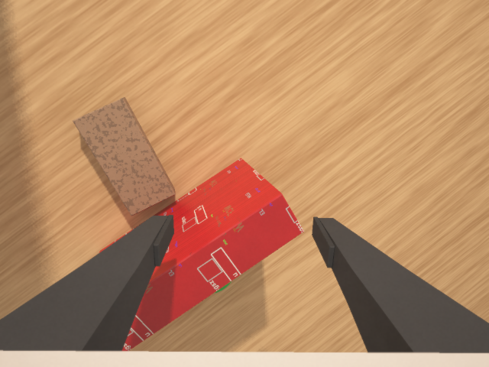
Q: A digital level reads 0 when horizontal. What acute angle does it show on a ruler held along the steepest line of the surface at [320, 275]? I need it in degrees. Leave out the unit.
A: 0
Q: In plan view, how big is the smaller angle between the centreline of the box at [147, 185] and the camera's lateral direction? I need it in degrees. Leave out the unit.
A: 67
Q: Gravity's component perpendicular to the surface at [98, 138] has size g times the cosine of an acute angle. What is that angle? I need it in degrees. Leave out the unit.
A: 0
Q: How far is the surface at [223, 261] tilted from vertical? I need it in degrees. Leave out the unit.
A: 90
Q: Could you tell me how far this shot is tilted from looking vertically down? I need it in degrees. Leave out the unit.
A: 22
